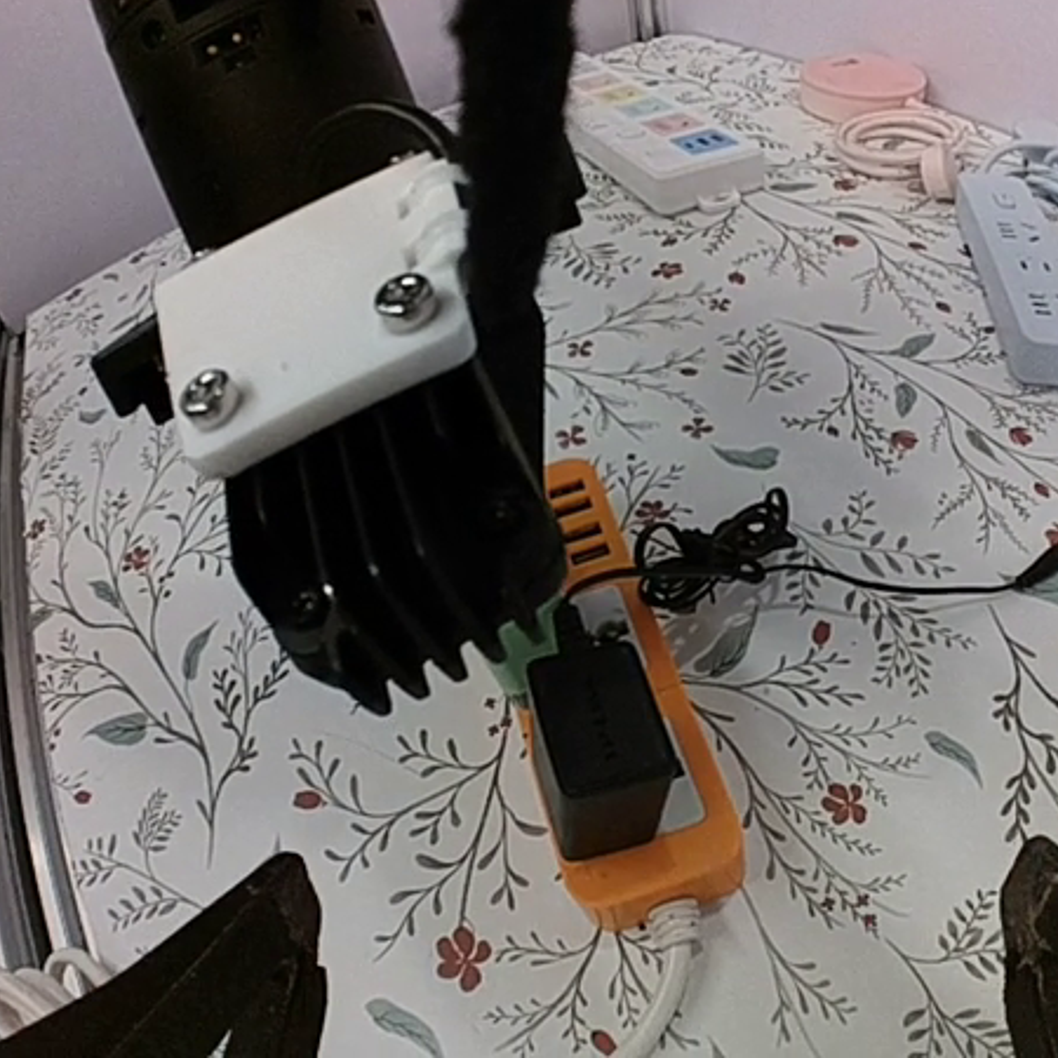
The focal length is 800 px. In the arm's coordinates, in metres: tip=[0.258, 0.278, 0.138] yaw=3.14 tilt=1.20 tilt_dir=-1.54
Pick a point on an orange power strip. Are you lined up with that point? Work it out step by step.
Orange power strip: at (697, 864)
Spot straight below the gripper: (707, 1013)
Error right in the image ≈ 0.000 m
Error up in the image ≈ 0.036 m
Image right, in the arm's axes = (cos(yaw), sin(yaw)) = (cos(3.14), sin(3.14)) = (-1.000, 0.002)
Image up, in the arm's axes = (-sin(yaw), cos(yaw)) = (-0.002, -1.000)
Move = error right × image right + error up × image up = 0.000 × (-1.000, 0.002) + 0.036 × (-0.002, -1.000) = (0.000, -0.036) m
New position = tip + move = (0.258, 0.278) + (0.000, -0.036) = (0.258, 0.242) m
Distance to move = √(0.000² + (-0.036)²) = 0.036 m
Lined up (within 0.02 m)? 0.036 ≥ 0.02, so no
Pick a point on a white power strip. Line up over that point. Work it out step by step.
White power strip: at (1052, 335)
Spot straight below the gripper: (707, 1013)
Error right in the image ≈ 0.172 m
Error up in the image ≈ 0.245 m
Image right, in the arm's axes = (cos(yaw), sin(yaw)) = (cos(3.14), sin(3.14)) = (-1.000, 0.002)
Image up, in the arm's axes = (-sin(yaw), cos(yaw)) = (-0.002, -1.000)
Move = error right × image right + error up × image up = 0.172 × (-1.000, 0.002) + 0.245 × (-0.002, -1.000) = (-0.172, -0.245) m
New position = tip + move = (0.258, 0.278) + (-0.172, -0.245) = (0.086, 0.033) m
Distance to move = √((-0.172)² + (-0.245)²) = 0.299 m
Lined up before the move (within 0.02 m)? 0.299 ≥ 0.02, so no
